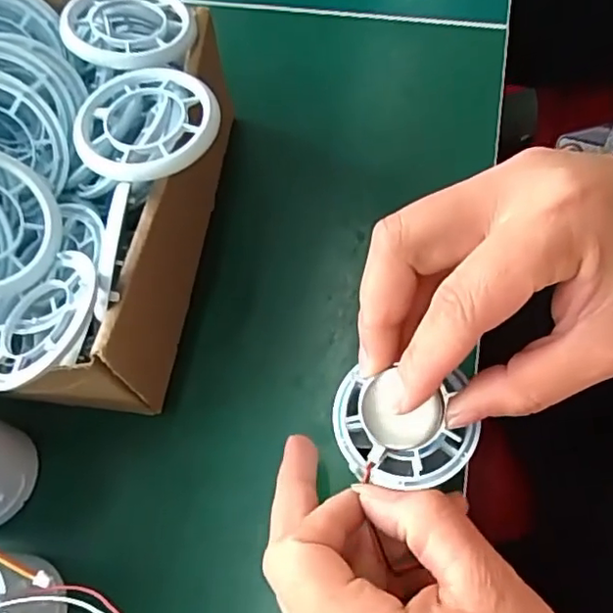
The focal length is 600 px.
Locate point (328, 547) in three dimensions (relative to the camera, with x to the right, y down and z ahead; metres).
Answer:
(0.007, 0.079, 0.191)

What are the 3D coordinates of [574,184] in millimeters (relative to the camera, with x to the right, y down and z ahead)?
(76, -35, 170)

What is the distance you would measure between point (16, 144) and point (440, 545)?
22.9 centimetres

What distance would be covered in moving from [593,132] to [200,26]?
0.185 m

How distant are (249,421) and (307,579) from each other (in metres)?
0.110

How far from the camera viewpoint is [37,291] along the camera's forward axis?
242mm

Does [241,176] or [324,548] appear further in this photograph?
[241,176]

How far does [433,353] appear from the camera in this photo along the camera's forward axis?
190mm

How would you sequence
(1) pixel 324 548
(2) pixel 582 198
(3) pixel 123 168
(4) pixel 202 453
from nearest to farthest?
(2) pixel 582 198
(1) pixel 324 548
(3) pixel 123 168
(4) pixel 202 453

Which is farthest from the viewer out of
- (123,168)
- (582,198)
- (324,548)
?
(123,168)

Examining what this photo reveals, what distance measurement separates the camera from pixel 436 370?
19.2 centimetres

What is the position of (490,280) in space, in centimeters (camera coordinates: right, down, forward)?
(5.5, -0.8, 17.7)

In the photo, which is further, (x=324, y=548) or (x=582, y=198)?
(x=324, y=548)

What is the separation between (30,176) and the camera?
0.243m

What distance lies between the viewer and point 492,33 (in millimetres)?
373

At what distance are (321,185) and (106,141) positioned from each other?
135 mm

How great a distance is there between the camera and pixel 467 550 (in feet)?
0.619

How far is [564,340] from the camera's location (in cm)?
19.1

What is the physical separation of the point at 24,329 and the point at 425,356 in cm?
15.5

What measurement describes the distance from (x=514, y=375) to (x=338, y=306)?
123 millimetres

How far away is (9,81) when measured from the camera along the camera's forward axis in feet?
0.820

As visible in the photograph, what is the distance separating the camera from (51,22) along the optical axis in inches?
11.11
